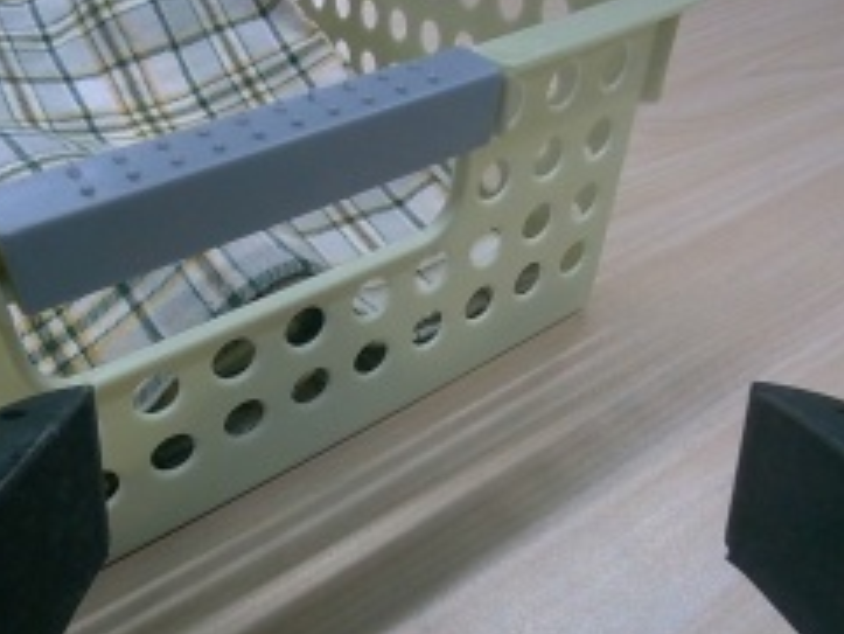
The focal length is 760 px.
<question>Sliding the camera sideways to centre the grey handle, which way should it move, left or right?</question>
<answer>left</answer>
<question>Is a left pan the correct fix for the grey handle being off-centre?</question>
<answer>yes</answer>
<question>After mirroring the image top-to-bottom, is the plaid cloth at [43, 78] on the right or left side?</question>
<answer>left</answer>
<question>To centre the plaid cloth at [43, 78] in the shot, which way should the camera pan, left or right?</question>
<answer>left</answer>
